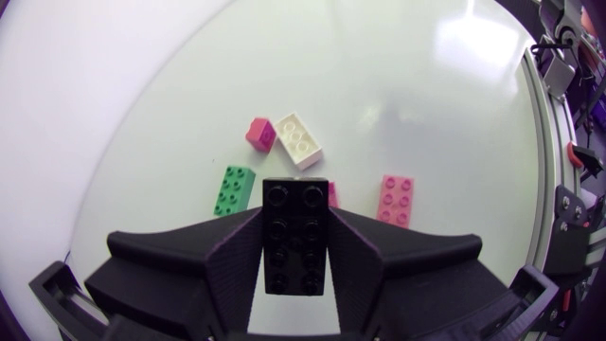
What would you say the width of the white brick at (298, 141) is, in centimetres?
3.1 cm
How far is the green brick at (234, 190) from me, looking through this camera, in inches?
9.1 in
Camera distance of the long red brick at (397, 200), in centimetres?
17.4 cm
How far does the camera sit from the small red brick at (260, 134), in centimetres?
24.3 cm
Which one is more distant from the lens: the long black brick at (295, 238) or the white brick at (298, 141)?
The white brick
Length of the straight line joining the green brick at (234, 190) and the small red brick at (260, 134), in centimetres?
7.1 cm
